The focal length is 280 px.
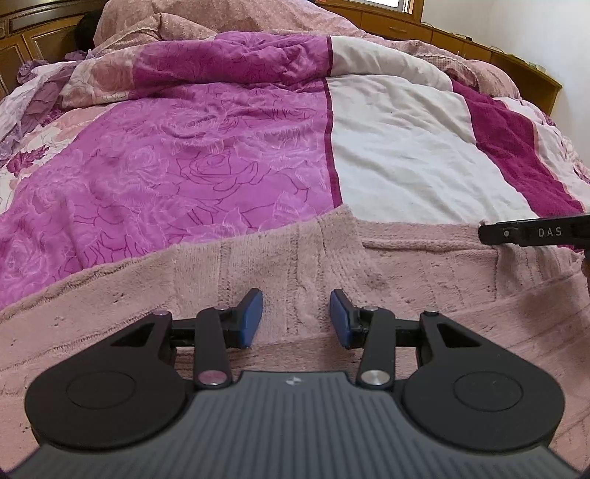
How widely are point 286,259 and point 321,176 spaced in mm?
123

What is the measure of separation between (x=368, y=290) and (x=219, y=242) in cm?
10.4

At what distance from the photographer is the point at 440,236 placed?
0.710ft

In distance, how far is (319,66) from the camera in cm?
46.5

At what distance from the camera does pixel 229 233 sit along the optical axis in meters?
0.207

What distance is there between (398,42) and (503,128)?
0.353 meters

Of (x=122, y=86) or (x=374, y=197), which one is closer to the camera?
(x=374, y=197)

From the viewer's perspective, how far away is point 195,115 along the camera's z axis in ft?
1.228

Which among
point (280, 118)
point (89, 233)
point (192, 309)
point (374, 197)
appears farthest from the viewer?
point (280, 118)

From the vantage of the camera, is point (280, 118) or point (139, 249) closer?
point (139, 249)

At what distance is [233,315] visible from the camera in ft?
0.342

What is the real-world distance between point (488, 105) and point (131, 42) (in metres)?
0.880

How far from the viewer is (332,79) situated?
18.69 inches

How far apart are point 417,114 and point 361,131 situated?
0.458 feet

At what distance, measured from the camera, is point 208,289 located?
15.5 centimetres

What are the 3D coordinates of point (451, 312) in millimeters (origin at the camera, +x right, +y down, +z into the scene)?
(109, 57, 164)

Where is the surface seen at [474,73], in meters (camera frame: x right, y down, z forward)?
(0.469, -0.416, 0.519)

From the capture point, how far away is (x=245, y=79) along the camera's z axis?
44.6 cm

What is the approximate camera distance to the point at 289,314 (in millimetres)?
157

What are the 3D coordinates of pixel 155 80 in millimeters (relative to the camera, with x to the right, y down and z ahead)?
(-268, -290, 422)

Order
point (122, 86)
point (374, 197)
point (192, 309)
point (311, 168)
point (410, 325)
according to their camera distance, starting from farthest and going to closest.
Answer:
1. point (122, 86)
2. point (311, 168)
3. point (374, 197)
4. point (192, 309)
5. point (410, 325)

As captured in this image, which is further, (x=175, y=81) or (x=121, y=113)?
(x=175, y=81)

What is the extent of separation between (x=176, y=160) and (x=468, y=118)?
49.7 centimetres
